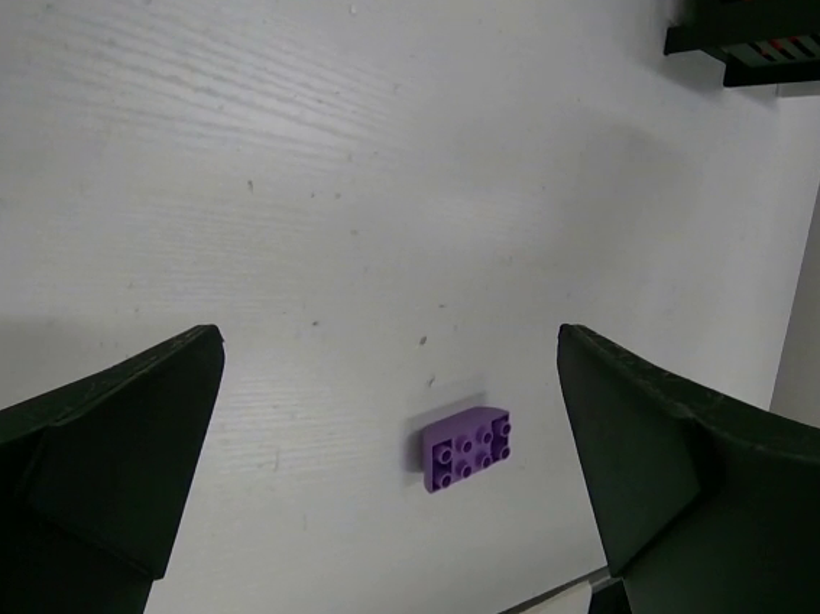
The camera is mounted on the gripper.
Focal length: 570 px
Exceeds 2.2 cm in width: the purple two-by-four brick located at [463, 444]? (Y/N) Y
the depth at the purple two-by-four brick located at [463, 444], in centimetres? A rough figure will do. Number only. 32
